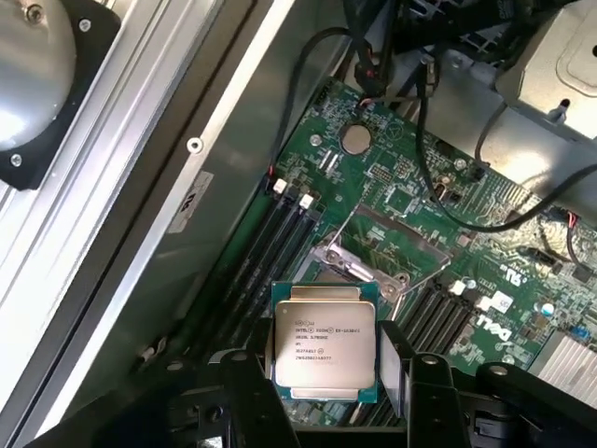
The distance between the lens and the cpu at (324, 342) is 136 mm.
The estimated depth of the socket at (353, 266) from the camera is 250 mm.
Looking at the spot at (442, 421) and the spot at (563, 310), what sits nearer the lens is the spot at (442, 421).
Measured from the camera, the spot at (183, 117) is 111 mm away.
